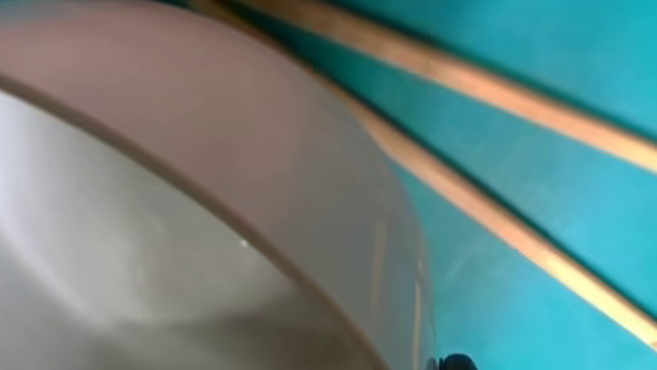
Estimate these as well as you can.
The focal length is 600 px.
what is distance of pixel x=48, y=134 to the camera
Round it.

0.14 m

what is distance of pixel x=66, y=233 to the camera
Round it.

0.15 m

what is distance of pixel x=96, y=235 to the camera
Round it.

0.15 m

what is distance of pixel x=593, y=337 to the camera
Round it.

0.18 m

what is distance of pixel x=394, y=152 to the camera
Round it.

0.15 m

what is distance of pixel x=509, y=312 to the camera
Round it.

0.18 m

